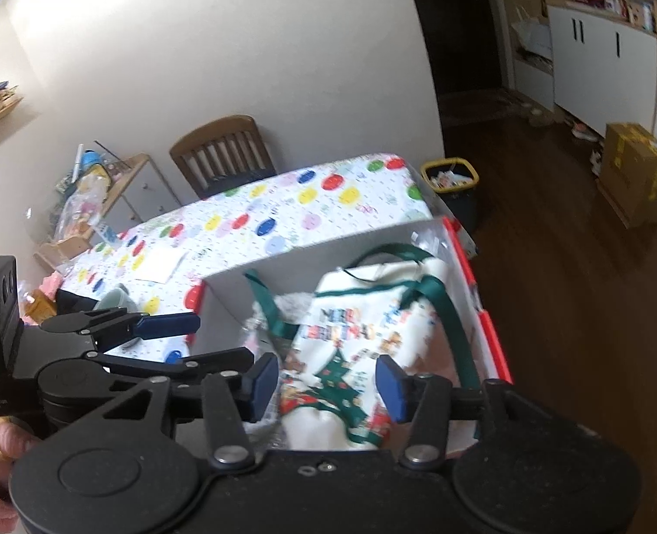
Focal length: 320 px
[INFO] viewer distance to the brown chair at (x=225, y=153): 132.8 centimetres
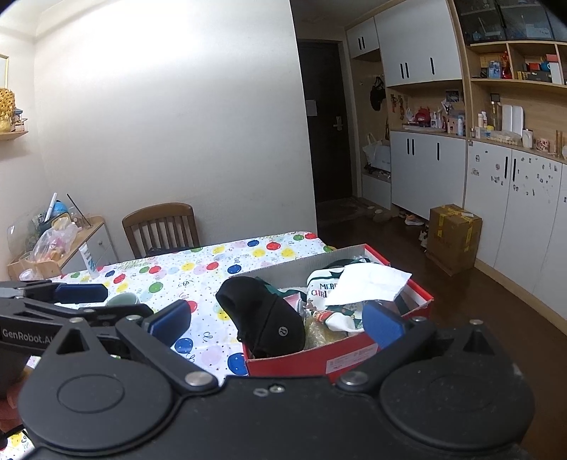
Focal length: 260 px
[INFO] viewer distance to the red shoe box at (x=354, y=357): 32.7 centimetres
